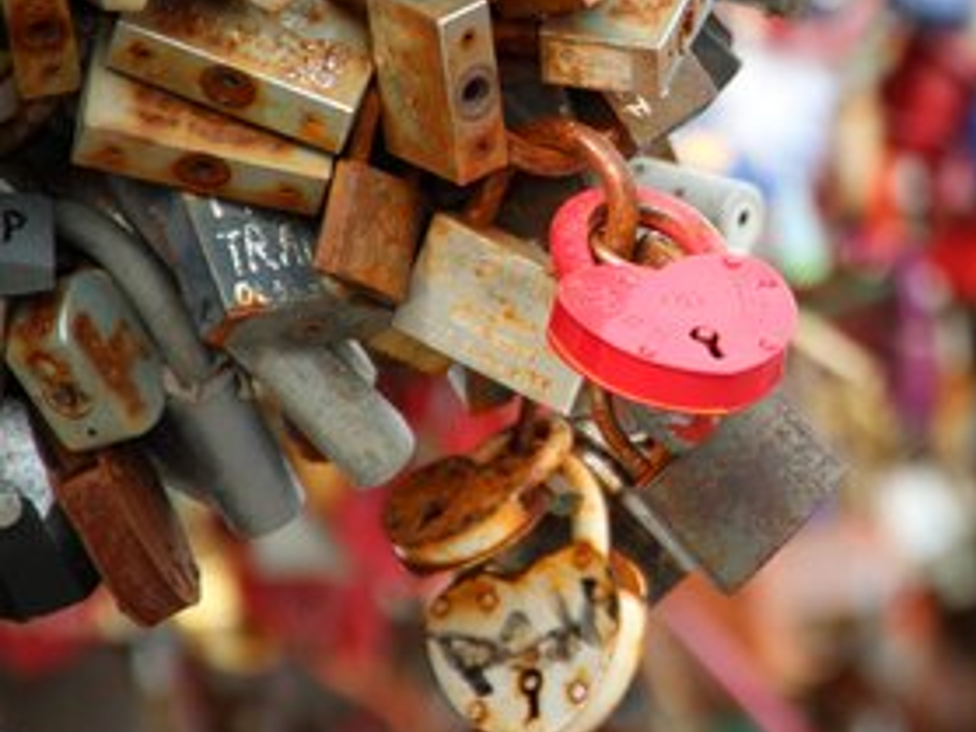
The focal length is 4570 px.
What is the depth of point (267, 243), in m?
0.91
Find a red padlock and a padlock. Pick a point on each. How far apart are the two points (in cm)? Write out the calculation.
Red padlock: pixel (669, 313), depth ≈ 88.1 cm
Padlock: pixel (194, 387), depth ≈ 93.5 cm
Offset in the image plane ≈ 10.0 cm
Depth offset = 93.5 - 88.1 = 5.4 cm
Distance = sqrt(offset in the image plane^2 + depth offset^2) = sqrt(10.0^2 + 5.4^2) = 11.4 cm
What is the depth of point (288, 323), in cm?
91.7
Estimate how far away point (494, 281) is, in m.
0.92
